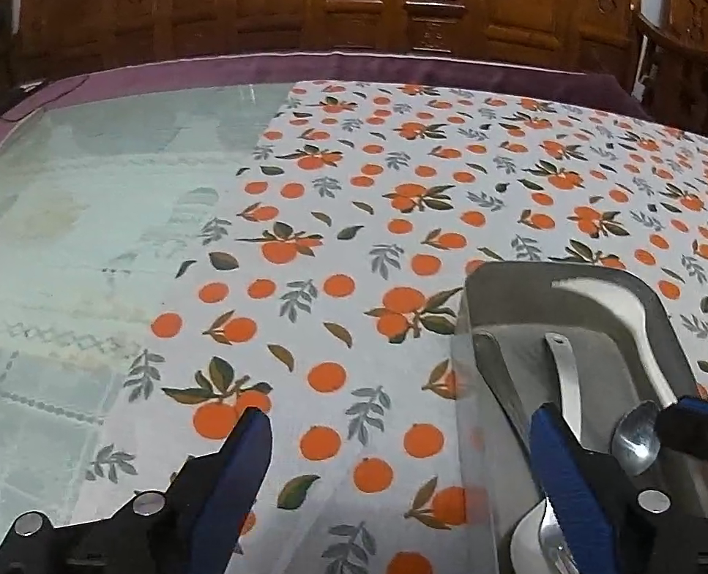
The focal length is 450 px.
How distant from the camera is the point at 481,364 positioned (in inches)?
10.09

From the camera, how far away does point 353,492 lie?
0.677 ft

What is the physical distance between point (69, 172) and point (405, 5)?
38.63 inches

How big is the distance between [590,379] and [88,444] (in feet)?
1.01

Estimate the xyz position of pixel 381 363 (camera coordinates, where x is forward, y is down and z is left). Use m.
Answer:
(0.263, 0.045, -0.016)

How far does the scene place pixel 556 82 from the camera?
0.97 meters

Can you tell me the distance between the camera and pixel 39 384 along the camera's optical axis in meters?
0.26

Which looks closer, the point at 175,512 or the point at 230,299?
the point at 175,512

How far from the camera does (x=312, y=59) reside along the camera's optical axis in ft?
3.45

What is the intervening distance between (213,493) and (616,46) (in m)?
1.40

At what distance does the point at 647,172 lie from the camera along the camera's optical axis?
1.449 ft

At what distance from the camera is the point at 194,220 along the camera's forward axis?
0.37 metres

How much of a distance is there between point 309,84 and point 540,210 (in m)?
0.39

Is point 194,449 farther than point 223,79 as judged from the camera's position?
No

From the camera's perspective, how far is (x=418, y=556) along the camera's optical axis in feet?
0.59

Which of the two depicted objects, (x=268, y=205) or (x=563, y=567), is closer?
(x=563, y=567)

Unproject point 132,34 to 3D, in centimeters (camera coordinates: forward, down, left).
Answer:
(116.6, -81.1, 73.7)

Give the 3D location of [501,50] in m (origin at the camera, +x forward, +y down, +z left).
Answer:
(1.070, -0.657, -0.391)

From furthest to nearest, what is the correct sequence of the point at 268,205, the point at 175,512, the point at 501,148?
the point at 501,148 → the point at 268,205 → the point at 175,512

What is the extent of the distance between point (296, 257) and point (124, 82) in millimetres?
1099

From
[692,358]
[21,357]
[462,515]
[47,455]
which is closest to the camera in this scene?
[462,515]

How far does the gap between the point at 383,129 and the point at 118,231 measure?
0.994ft

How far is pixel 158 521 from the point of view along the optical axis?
7.1 centimetres
